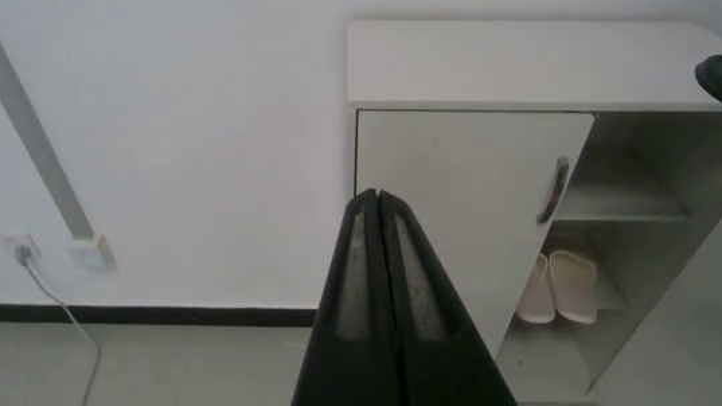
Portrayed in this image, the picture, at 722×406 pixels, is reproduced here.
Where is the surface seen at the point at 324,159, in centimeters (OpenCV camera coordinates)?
(-7.9, -9.1, 93.4)

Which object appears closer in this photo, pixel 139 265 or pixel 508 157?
pixel 508 157

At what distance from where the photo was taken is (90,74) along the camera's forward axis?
80.6 centimetres

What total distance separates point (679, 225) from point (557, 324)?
43.9 cm

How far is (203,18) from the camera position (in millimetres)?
754

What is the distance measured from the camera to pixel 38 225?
1.030 meters

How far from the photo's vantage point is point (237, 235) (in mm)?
1063

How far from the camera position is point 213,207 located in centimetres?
100.7

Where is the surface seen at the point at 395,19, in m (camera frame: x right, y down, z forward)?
(0.058, -0.313, 0.767)

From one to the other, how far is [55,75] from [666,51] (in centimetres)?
102.8

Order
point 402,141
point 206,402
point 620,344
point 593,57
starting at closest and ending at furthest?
point 402,141, point 593,57, point 620,344, point 206,402

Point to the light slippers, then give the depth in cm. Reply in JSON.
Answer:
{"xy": [558, 288], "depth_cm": 91.0}

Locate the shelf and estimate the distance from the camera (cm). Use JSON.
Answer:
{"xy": [624, 205], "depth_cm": 77.7}

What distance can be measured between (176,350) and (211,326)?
11.6 cm

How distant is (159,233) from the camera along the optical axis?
105.4 centimetres

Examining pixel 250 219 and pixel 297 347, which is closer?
pixel 250 219

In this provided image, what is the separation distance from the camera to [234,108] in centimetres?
85.7

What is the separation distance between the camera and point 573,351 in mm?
1084

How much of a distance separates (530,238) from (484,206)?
10.2 centimetres
